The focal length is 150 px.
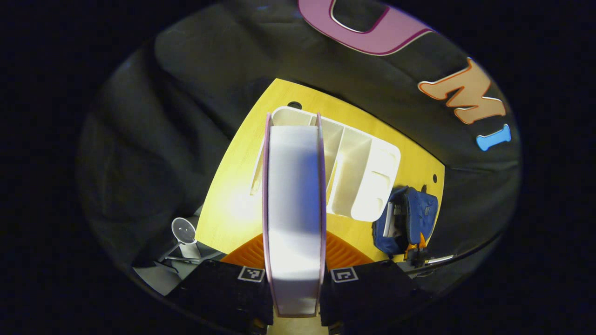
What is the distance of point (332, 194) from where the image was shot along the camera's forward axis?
51.5 cm

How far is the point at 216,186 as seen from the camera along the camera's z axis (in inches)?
16.98

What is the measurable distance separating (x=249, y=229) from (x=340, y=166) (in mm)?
402

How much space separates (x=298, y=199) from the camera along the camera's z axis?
0.095m

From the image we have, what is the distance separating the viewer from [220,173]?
440 millimetres

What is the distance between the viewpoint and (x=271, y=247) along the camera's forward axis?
8.6cm

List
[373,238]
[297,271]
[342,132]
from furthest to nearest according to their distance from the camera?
[373,238], [342,132], [297,271]

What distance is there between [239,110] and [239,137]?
21.9cm

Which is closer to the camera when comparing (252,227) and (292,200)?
(292,200)

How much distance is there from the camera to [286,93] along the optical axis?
0.513 m

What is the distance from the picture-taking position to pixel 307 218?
0.301ft

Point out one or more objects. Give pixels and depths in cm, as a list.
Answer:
- book [293,200]: 9.5 cm
- blue schoolbag [412,216]: 38.5 cm
- white bookshelf [361,172]: 36.9 cm
- yellow table [233,209]: 43.1 cm

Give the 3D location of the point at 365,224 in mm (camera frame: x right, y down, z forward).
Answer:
(261, 239, 501)

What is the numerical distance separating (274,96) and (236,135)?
22.9cm

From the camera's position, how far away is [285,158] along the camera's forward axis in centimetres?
10.2

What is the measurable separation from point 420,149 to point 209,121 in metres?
1.051

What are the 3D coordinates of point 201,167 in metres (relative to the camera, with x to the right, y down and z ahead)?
(-0.523, -0.021, 0.682)

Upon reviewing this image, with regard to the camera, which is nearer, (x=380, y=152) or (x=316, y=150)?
(x=316, y=150)
